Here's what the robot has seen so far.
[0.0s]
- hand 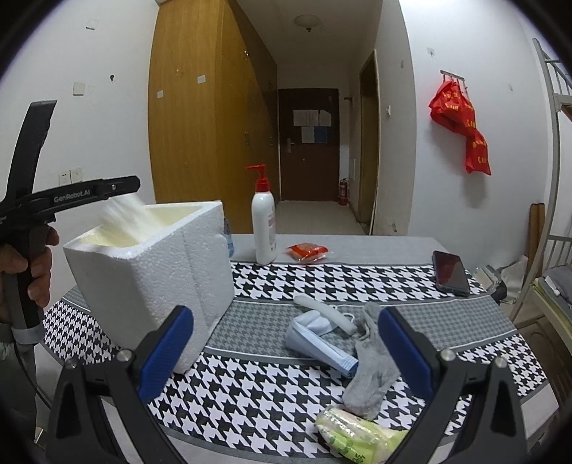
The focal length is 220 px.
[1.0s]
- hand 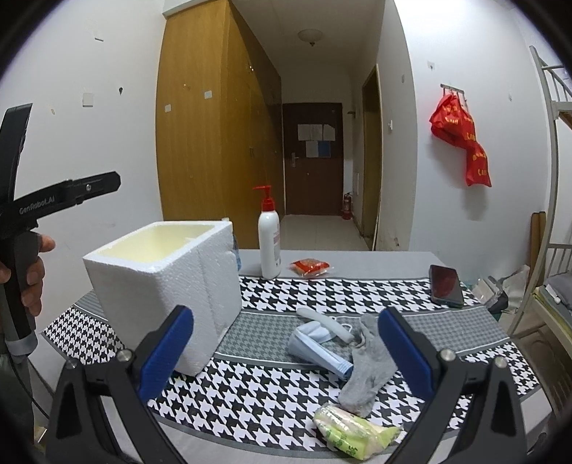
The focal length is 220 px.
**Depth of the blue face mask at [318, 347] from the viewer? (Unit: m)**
Roughly 0.240 m

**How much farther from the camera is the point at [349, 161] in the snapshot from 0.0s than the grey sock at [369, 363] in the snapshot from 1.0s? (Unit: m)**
3.292 m

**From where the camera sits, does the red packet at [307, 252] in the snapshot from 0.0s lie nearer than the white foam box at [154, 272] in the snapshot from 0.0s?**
No

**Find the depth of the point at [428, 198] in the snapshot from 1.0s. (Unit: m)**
Roughly 1.198 m

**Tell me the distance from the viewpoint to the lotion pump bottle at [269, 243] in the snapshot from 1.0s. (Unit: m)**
Roughly 0.460 m

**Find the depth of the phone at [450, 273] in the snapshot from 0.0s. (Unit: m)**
Roughly 0.364 m

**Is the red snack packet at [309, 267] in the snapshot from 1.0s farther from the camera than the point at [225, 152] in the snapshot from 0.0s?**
No

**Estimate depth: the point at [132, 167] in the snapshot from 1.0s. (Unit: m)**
Roughly 1.236 m

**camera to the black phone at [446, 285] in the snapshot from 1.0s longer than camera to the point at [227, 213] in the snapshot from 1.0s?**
No

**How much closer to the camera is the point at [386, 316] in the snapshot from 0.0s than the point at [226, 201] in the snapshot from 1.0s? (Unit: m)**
1.476 m

